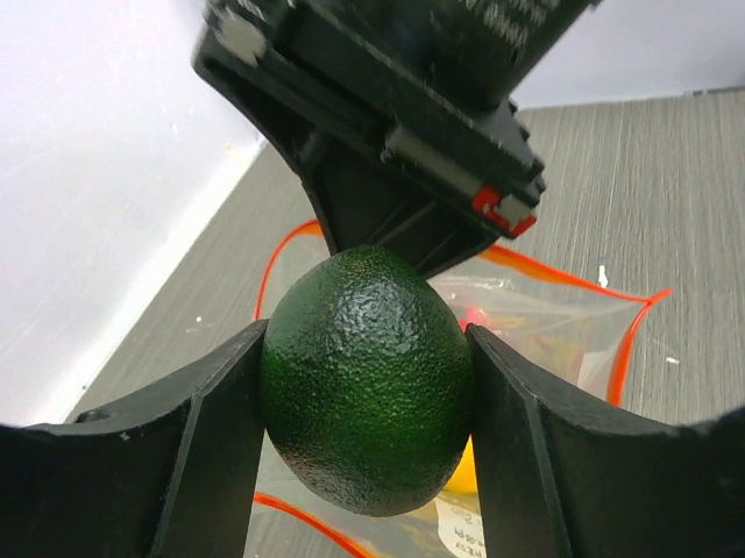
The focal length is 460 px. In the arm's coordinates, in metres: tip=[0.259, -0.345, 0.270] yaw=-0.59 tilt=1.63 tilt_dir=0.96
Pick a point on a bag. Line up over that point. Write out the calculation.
Bag: pixel (573, 326)
Going straight down, the gripper lands at: (365, 332)
Offset right in the picture ≈ 0.096 m
Offset up in the picture ≈ 0.150 m
Picture right, in the arm's axes = (cos(yaw), sin(yaw)) = (cos(-0.59), sin(-0.59)) = (0.831, -0.556)
Picture up, in the arm's axes = (-sin(yaw), cos(yaw)) = (0.556, 0.831)
Move = offset right · picture right + offset up · picture up = 0.096 · (0.831, -0.556) + 0.150 · (0.556, 0.831) = (0.163, 0.071) m
Goal = tip + move = (0.259, -0.345) + (0.163, 0.071) = (0.422, -0.274) m
Distance to move = √(0.163² + 0.071²) = 0.178 m
Already lined up (within 0.02 m)? 0.178 ≥ 0.02, so no
